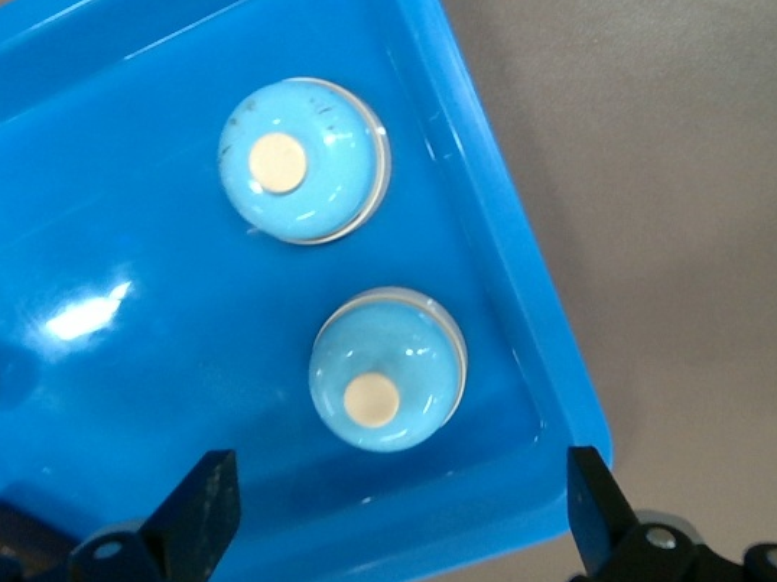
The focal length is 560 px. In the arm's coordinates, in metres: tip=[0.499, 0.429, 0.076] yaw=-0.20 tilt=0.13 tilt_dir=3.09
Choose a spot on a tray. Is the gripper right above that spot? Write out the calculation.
Tray: pixel (113, 72)
Where the gripper would land: (423, 402)
Offset right in the picture ≈ -0.135 m
Offset up in the picture ≈ 0.128 m
Picture right, in the arm's axes = (cos(yaw), sin(yaw)) = (cos(-0.20), sin(-0.20)) = (0.980, -0.199)
Picture up, in the arm's axes = (-sin(yaw), cos(yaw)) = (0.199, 0.980)
Move = offset right × picture right + offset up × picture up = -0.135 × (0.980, -0.199) + 0.128 × (0.199, 0.980) = (-0.107, 0.152) m
Goal = tip + move = (0.499, 0.429) + (-0.107, 0.152) = (0.392, 0.581) m
Distance to move = √((-0.107)² + 0.152²) = 0.186 m
Lined up (within 0.02 m)? 0.186 ≥ 0.02, so no
